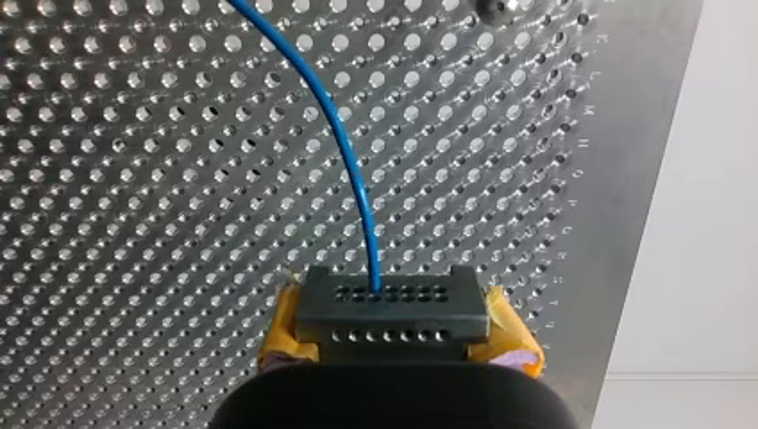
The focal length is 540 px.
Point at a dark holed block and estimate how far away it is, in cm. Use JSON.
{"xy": [417, 322], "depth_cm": 11.5}
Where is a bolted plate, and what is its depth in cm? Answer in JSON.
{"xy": [177, 201], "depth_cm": 35.4}
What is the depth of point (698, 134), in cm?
32.7
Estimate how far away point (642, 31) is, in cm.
29.1
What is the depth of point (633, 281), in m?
0.390
